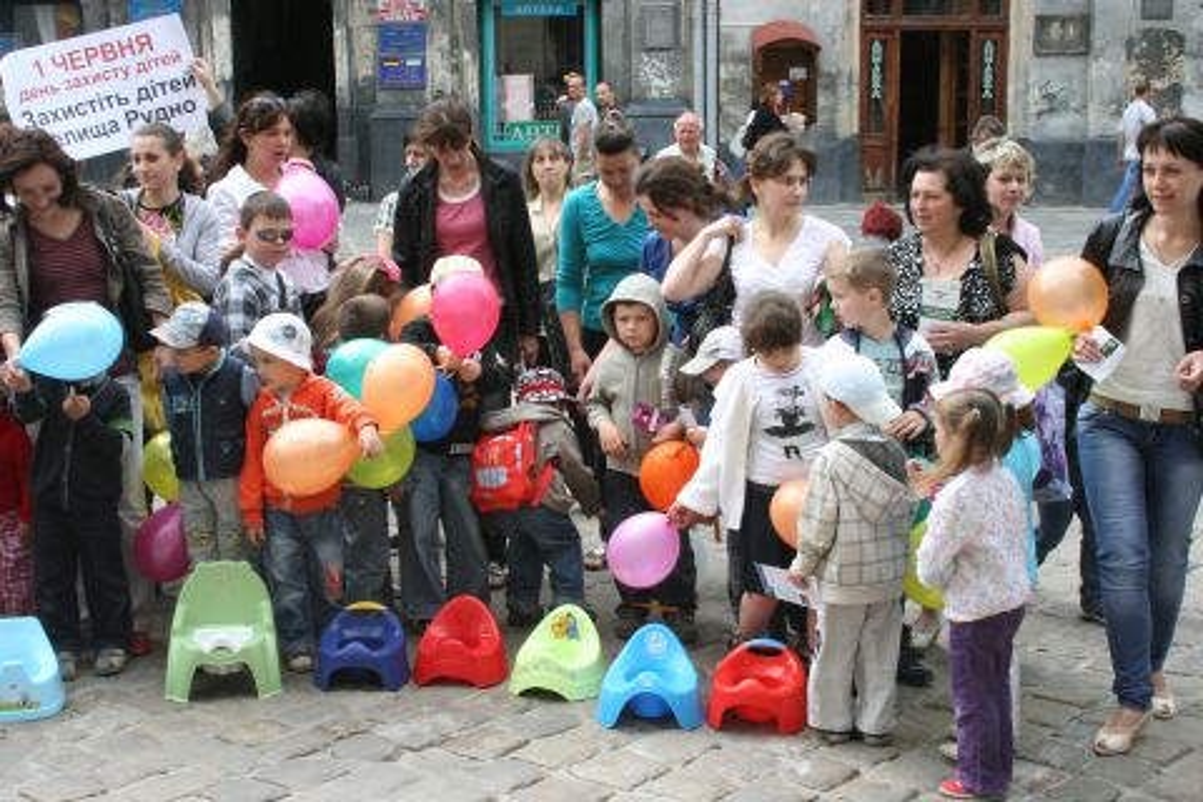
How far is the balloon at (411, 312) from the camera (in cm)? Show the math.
Edge pixels: (389, 328), (431, 289)
True size ≈ 22.3 cm
Size in the image = sqrt((431 - 389)^2 + (328 - 289)^2) = 57 px
Focal length ≈ 1640 px
Depth = focal length * true size / size in the image = 1640 * 22.3 / 57 = 641.6 cm
